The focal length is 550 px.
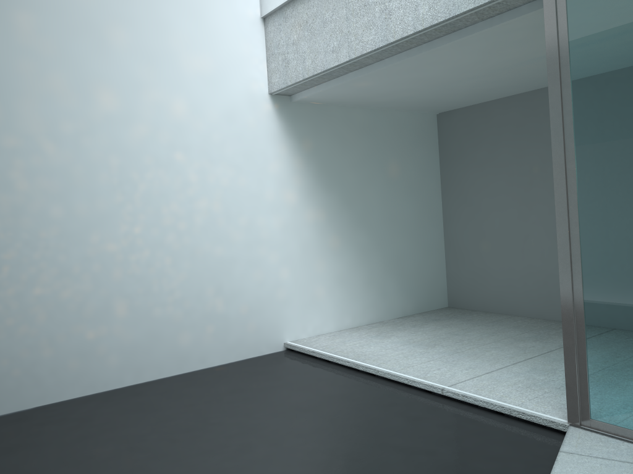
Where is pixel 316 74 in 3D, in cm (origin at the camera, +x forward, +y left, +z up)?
(396, 0, 104)

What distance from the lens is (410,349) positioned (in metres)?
4.05

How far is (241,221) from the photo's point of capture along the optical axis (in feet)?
14.1

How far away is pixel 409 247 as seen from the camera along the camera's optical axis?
17.6 feet

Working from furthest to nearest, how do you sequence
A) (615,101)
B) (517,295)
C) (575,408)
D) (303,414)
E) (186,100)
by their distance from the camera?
(517,295) → (186,100) → (303,414) → (575,408) → (615,101)

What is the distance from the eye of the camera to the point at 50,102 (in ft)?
11.6

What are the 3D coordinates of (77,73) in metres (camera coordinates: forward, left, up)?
(3.63, 1.58, 0.96)

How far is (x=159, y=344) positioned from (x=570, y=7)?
3245mm

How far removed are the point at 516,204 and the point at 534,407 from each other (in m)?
2.55

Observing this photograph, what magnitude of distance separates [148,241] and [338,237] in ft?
5.57

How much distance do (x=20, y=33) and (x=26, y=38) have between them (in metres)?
0.05

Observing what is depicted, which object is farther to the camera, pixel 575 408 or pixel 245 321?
pixel 245 321

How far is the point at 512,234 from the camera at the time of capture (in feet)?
16.4

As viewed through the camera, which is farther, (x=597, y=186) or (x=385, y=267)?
(x=385, y=267)

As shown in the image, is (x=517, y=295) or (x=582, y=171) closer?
(x=582, y=171)

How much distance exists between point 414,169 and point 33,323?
359 cm

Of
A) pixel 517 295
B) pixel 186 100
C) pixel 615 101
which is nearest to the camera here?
pixel 615 101

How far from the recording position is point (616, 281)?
7.64 ft

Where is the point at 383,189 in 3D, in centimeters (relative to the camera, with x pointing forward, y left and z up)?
(519, -64, 27)

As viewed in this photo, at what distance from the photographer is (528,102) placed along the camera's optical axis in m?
4.80

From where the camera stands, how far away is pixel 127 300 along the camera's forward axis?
3771mm

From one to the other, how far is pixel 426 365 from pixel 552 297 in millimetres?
1729

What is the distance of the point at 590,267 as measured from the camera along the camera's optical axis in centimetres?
241
